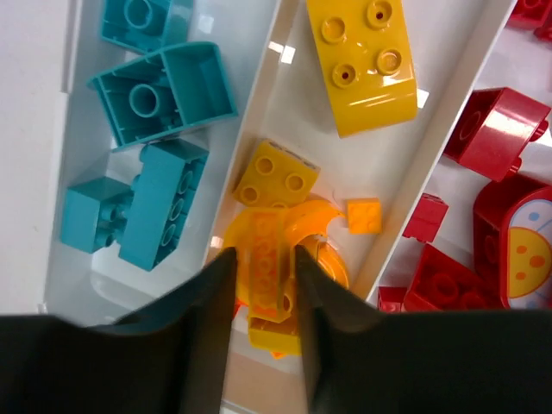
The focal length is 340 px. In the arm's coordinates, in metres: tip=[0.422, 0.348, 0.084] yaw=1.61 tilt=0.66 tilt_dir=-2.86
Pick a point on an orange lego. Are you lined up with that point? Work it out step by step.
Orange lego: at (365, 210)
Spot straight below the gripper: (265, 253)
Offset right in the picture ≈ 0.044 m
Offset up in the picture ≈ 0.013 m
Picture right, in the arm's axes = (cos(yaw), sin(yaw)) = (cos(1.61), sin(1.61)) = (-0.039, 0.999)
Picture up, in the arm's axes = (-sin(yaw), cos(yaw)) = (-0.999, -0.039)
Move = offset right * picture right + offset up * picture up = 0.044 * (-0.039, 0.999) + 0.013 * (-0.999, -0.039) = (-0.015, 0.043) m
Target = tip + move = (0.422, 0.348) + (-0.015, 0.043) = (0.407, 0.391) m
Length of the move = sqrt((-0.015)^2 + 0.043^2) = 0.046 m
Lined up (within 0.02 m)? 0.046 >= 0.02, so no
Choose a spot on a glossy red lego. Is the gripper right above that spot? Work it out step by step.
Glossy red lego: at (501, 120)
Spot straight below the gripper: (265, 253)
Offset right in the picture ≈ 0.090 m
Offset up in the picture ≈ 0.056 m
Picture right, in the arm's axes = (cos(yaw), sin(yaw)) = (cos(1.61), sin(1.61)) = (-0.039, 0.999)
Picture up, in the arm's axes = (-sin(yaw), cos(yaw)) = (-0.999, -0.039)
Move = offset right * picture right + offset up * picture up = 0.090 * (-0.039, 0.999) + 0.056 * (-0.999, -0.039) = (-0.059, 0.088) m
Target = tip + move = (0.422, 0.348) + (-0.059, 0.088) = (0.363, 0.436) m
Length of the move = sqrt((-0.059)^2 + 0.088^2) = 0.106 m
Lined up (within 0.02 m)? 0.106 >= 0.02, so no
